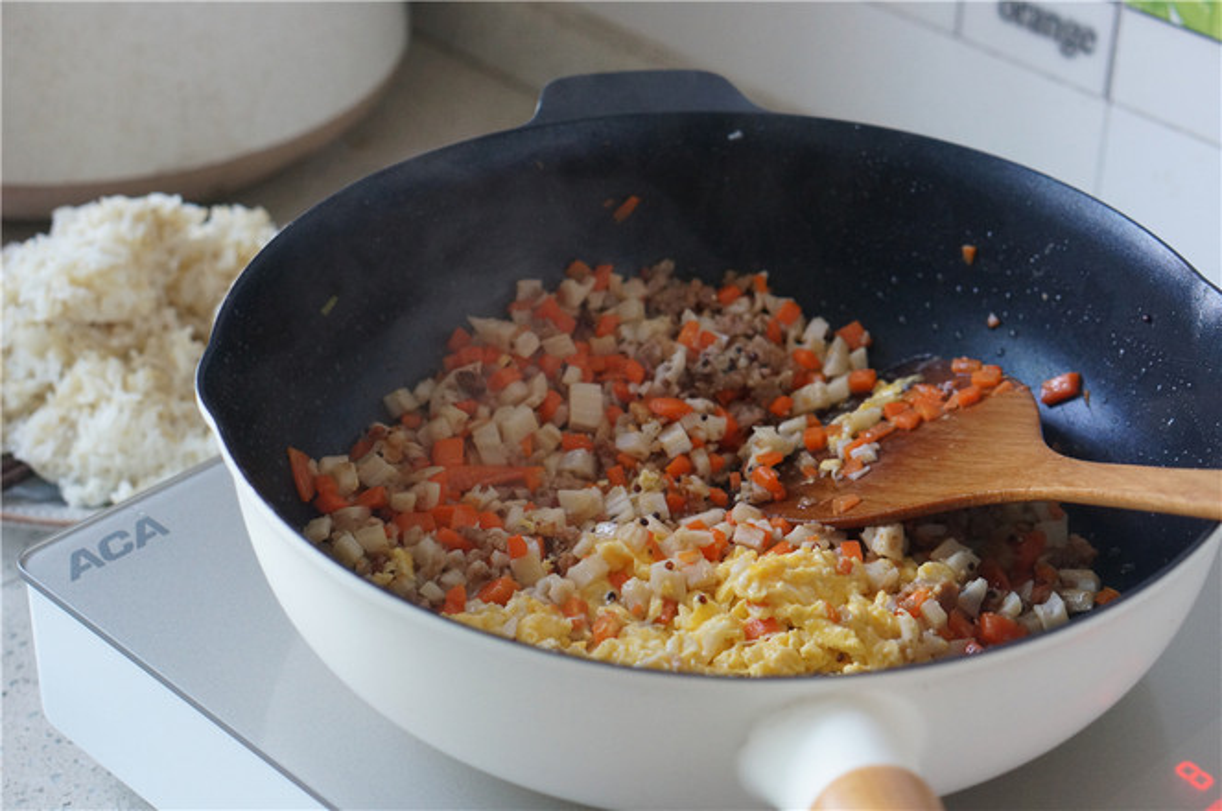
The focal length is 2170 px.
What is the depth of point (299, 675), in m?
0.570
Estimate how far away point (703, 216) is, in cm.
67.9
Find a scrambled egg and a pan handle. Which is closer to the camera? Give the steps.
Scrambled egg: at (723, 612), depth ~ 55.3 cm
Pan handle: at (638, 94), depth ~ 67.4 cm
Depths: 55.3 < 67.4
Answer: scrambled egg
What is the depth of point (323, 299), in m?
0.622
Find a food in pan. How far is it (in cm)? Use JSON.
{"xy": [675, 489], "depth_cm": 62.9}
